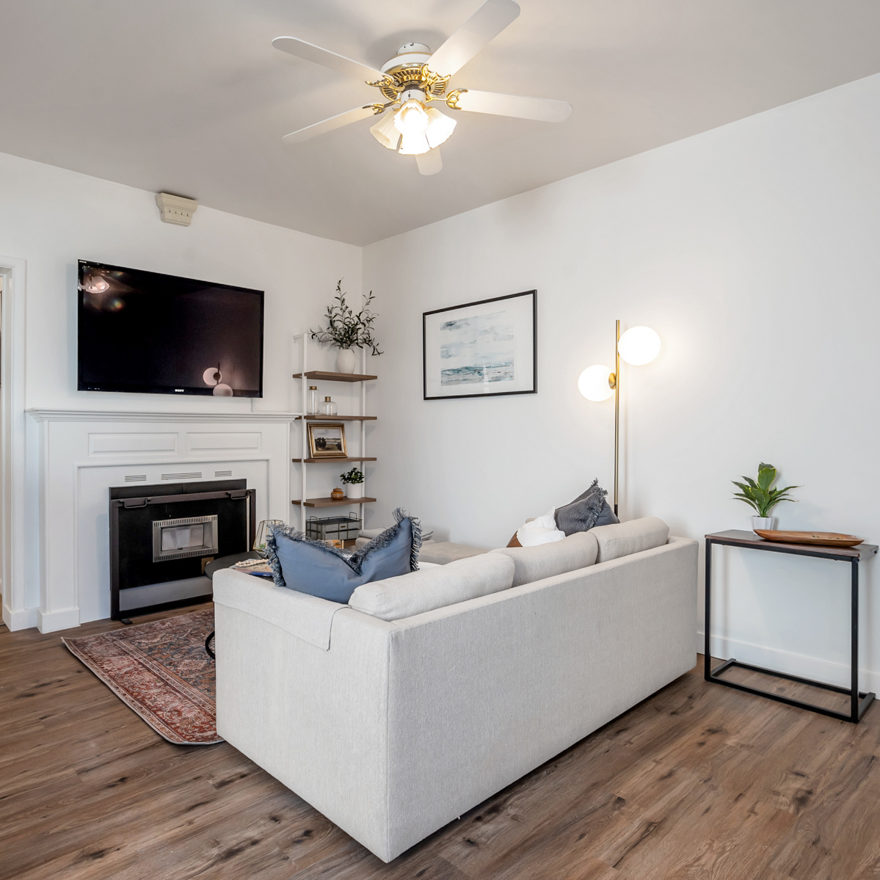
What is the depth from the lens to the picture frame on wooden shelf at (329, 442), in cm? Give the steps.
Opposite edges: (307, 440), (344, 440)
True size across the line of sight ≈ 29.5 cm
Apparent size = 344 − 307 = 37 px
Focal length ≈ 640 px
Depth = focal length × true size / apparent size = 640 × 29.5 / 37 = 510.3 cm
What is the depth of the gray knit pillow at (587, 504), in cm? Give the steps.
Opposite edges: (556, 526), (608, 503)
True size across the line of sight ≈ 27.3 cm
Apparent size = √((608 − 556)² + (526 − 503)²) = 57 px
Depth = focal length × true size / apparent size = 640 × 27.3 / 57 = 306.5 cm
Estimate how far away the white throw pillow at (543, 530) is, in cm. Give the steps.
Opposite edges: (518, 541), (556, 524)
True size across the line of sight ≈ 19.7 cm
Apparent size = √((556 − 518)² + (541 − 524)²) = 42 px
Depth = focal length × true size / apparent size = 640 × 19.7 / 42 = 300.2 cm
